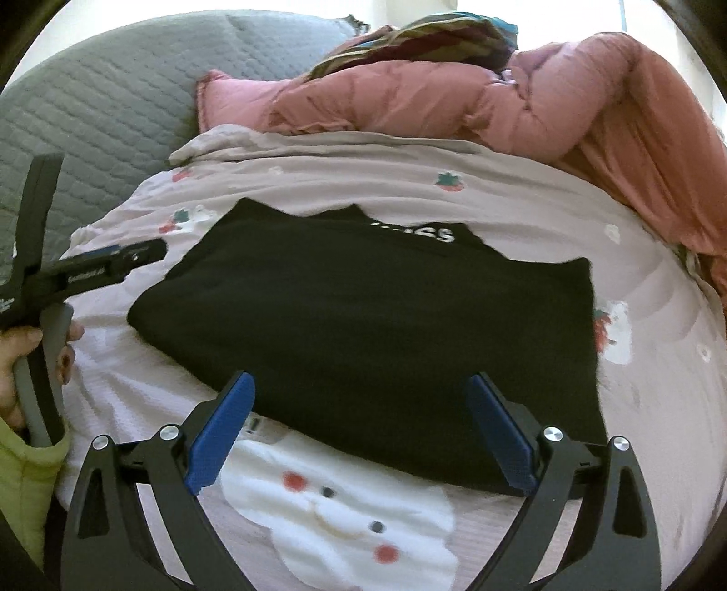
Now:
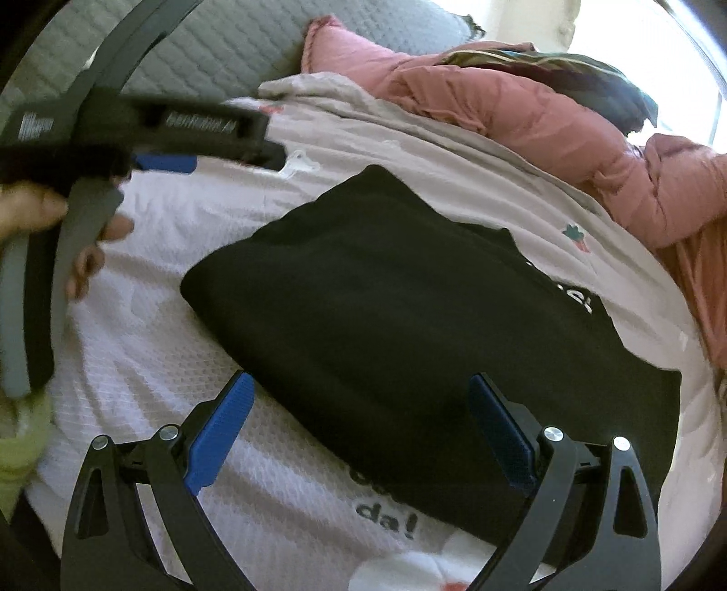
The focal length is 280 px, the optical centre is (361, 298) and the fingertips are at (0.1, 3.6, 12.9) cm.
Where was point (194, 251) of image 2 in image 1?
[131, 299]
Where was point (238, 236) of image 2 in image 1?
[155, 281]
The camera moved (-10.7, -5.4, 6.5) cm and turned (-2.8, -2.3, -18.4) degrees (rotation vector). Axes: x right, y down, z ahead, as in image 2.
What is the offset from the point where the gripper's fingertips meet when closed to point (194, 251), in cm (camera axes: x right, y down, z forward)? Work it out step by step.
In image 1: (131, 299)
Lens distortion: too large to triangulate
Depth by eye ≈ 18.4 cm
Right of the camera ≈ -12.8 cm
Down from the camera ≈ -3.6 cm
Offset = (right, down, depth) - fingertips = (-12.8, -3.6, 18.4) - (0.1, 3.6, 12.9) = (-12.9, -7.2, 5.5) cm
Between the fingers? no
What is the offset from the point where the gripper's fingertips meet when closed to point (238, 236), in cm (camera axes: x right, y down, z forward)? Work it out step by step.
In image 1: (155, 281)
Lens distortion: too large to triangulate
Depth by eye ≈ 20.3 cm
Right of the camera ≈ -9.8 cm
Down from the camera ≈ -4.9 cm
Offset = (right, down, depth) - fingertips = (-9.8, -4.9, 20.3) - (0.1, 3.6, 12.9) = (-9.9, -8.5, 7.4) cm
Between the fingers? no
